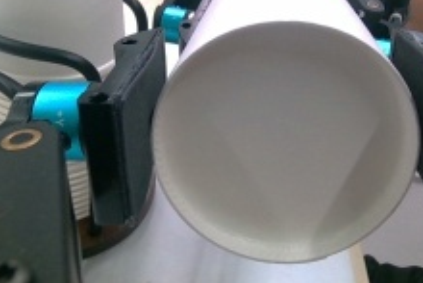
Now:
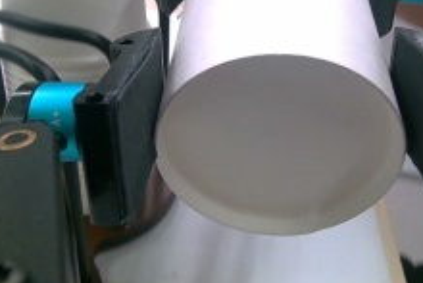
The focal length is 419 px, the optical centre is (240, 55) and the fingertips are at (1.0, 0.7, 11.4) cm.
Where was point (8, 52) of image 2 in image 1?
out of view
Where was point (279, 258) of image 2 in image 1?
[265, 274]
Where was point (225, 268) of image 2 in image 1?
[206, 279]
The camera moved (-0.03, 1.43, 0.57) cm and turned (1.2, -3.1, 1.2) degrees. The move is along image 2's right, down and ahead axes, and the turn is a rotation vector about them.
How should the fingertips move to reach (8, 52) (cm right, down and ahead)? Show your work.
Match in image 1: out of view, so can't triangulate
Estimated depth ≈ 15.8 cm
Right of the camera = (x − centre x) × depth / focal length = (8 − 240) × 15.8 / 419 = -8.7 cm
Down from the camera = (y − centre y) × depth / focal length = (52 − 55) × 15.8 / 419 = -0.1 cm
Offset = (right, down, depth) − fingertips = (-8.7, -0.1, 15.8) − (1.0, 0.7, 11.4) = (-9.7, -0.8, 4.4) cm
Between the fingers? no
